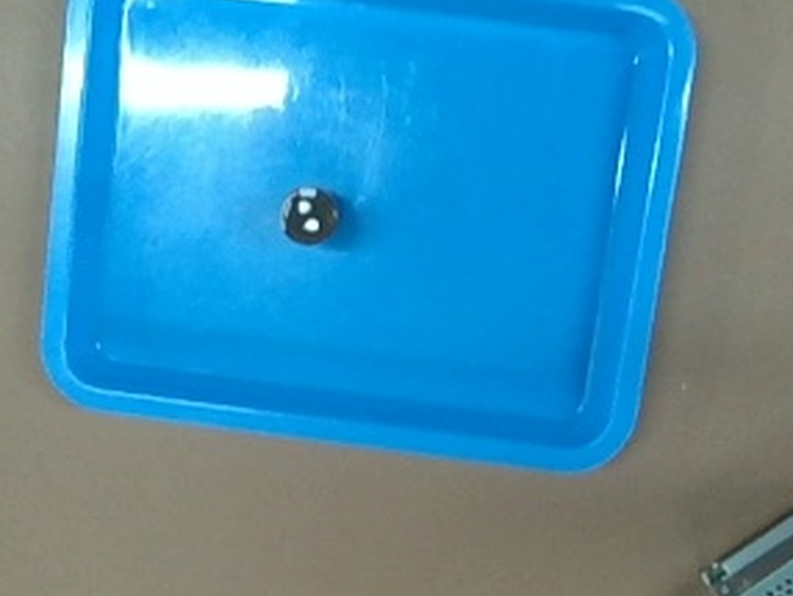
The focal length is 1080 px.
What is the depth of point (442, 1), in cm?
57.7
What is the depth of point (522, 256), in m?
0.610
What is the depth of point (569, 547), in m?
0.636
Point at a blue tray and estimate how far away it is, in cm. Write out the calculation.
Location: (481, 117)
Edges: (60, 157), (662, 235)
Apparent span = sqrt((662 - 60)^2 + (235 - 157)^2) = 607 px
Actual span: about 32.7 cm
Distance from the camera = focal length * actual span / apparent span = 1080 * 32.7 / 607 = 58.2 cm
